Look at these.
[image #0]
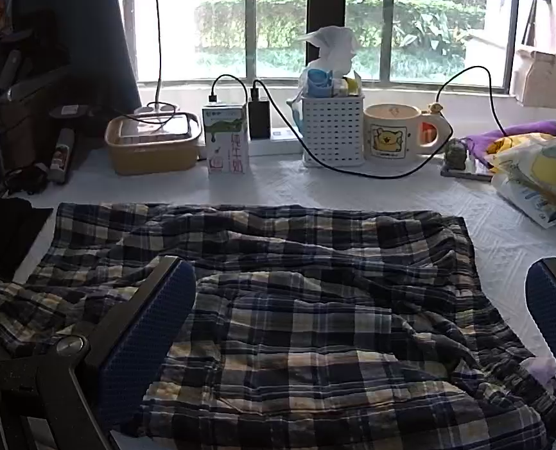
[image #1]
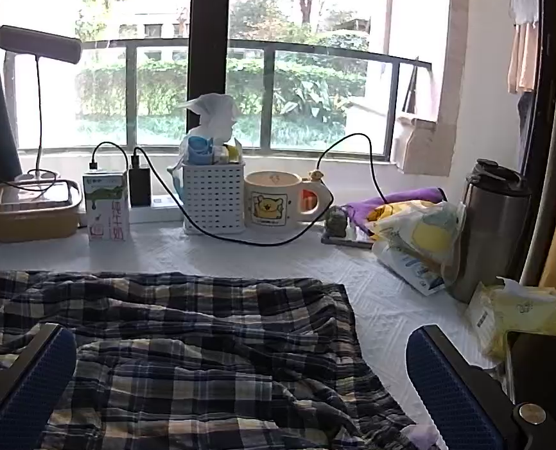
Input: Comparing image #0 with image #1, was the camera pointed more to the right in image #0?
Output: no
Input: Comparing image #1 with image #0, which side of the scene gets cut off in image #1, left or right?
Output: left
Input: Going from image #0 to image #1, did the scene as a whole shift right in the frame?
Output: no
